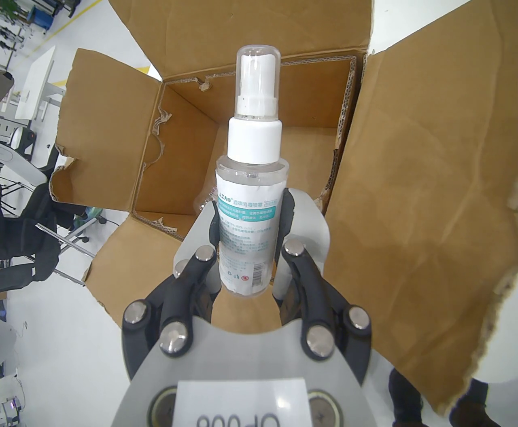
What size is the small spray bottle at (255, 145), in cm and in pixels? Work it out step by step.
Real size ≈ 13.4 cm
Edge pixels: (232, 291), (272, 46)
Apparent size = √((272 − 232)² + (291 − 46)²) = 248 px
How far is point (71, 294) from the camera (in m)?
1.927
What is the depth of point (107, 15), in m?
2.340
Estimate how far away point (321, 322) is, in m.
0.061
